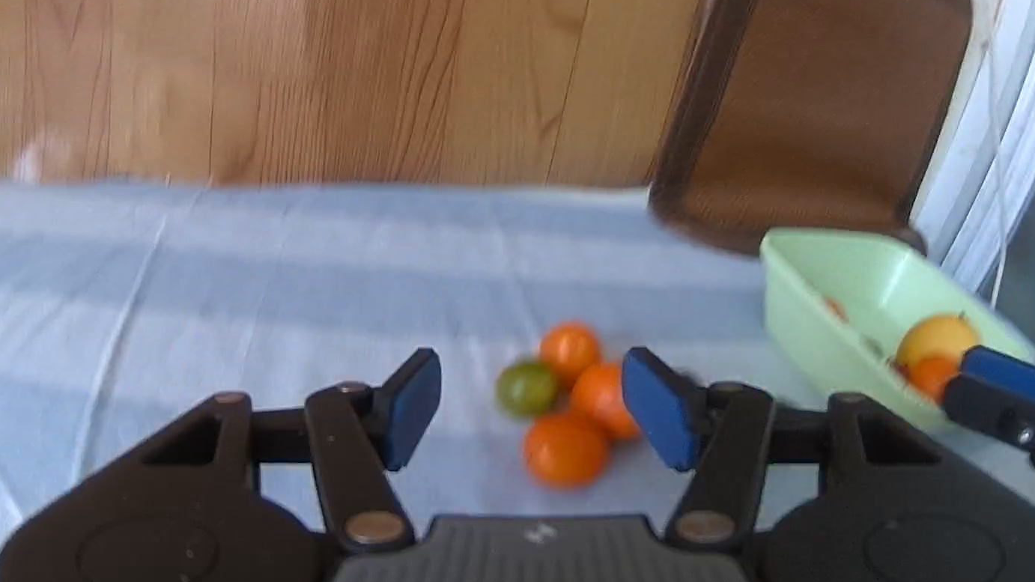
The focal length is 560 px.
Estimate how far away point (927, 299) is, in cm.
34.5
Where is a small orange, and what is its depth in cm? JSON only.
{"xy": [565, 450], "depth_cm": 19.6}
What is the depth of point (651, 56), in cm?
41.8
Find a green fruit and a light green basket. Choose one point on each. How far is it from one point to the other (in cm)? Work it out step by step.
Green fruit: at (527, 386), depth ≈ 22.3 cm
Light green basket: at (881, 282), depth ≈ 37.3 cm
Difference in the image plane ≈ 27.1 cm
Depth difference = 37.3 - 22.3 = 15.0 cm
Straight-line distance = √(difference in the image plane² + depth difference²) = √(27.1² + 15.0²) = 31.0 cm
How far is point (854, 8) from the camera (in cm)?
41.0
